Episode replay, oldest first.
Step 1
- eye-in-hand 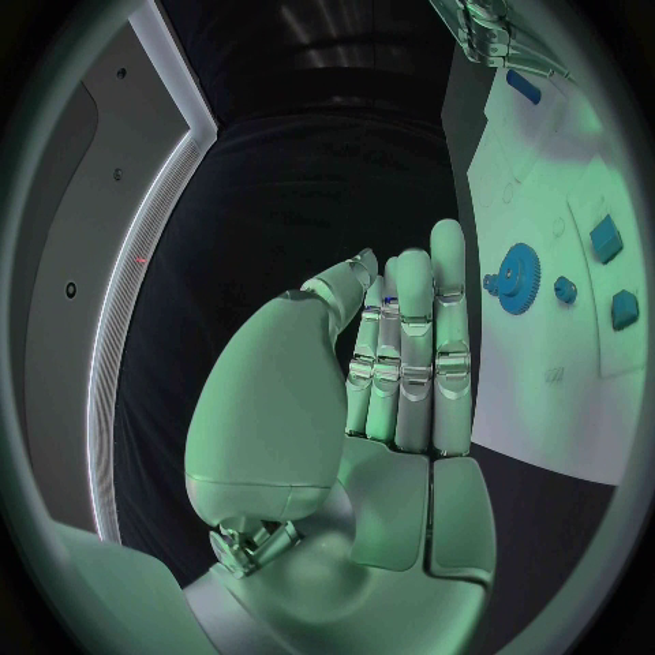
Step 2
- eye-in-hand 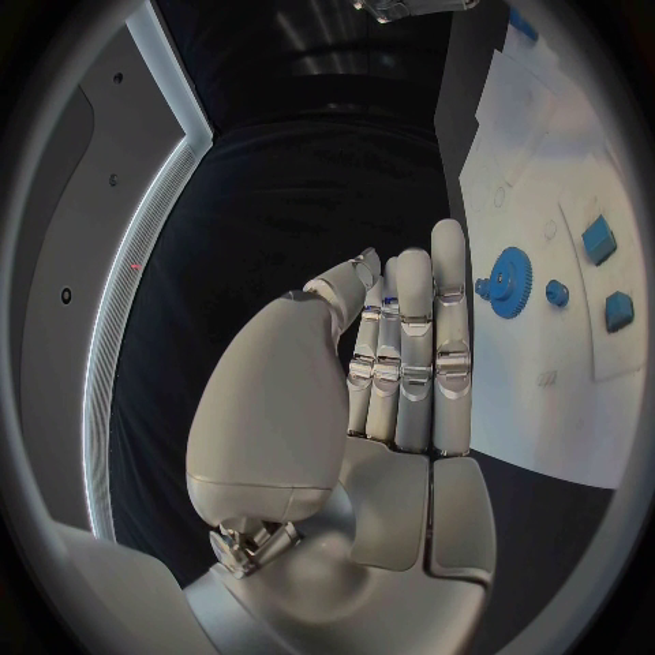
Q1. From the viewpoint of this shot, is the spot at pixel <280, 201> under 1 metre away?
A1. Yes

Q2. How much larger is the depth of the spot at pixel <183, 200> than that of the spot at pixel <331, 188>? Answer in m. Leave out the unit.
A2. 0.184

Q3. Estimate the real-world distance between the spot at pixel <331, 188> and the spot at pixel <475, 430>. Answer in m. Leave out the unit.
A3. 0.884

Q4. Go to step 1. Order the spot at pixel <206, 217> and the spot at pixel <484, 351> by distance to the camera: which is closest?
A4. spot at pixel <484, 351>

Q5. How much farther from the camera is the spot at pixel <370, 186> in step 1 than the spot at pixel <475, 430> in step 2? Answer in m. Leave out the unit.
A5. 0.560

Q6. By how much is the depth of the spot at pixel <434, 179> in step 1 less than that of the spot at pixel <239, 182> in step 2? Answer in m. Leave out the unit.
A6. 0.178

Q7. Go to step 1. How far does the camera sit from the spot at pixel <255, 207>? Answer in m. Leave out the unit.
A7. 0.800

